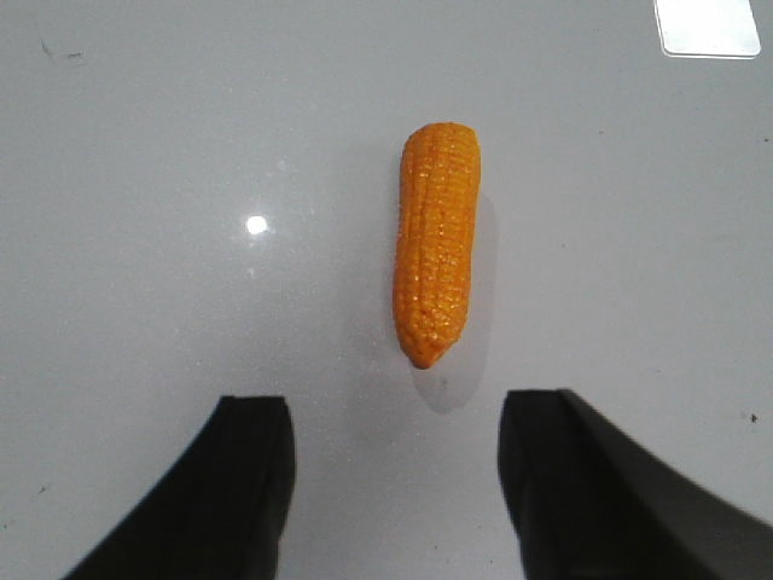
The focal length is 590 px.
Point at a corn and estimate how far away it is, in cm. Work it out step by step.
Position in the image: (441, 154)
Opposite edges: (426, 368), (444, 123)
Size in the image = √((444 - 426)² + (368 - 123)²) = 246 px
Physical size ≈ 13.1 cm
Distance = focal length × physical size / size in the image = 590 × 13.1 / 246 = 31.4 cm
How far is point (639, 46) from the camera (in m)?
0.400
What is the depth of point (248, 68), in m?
0.398
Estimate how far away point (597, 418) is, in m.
0.096
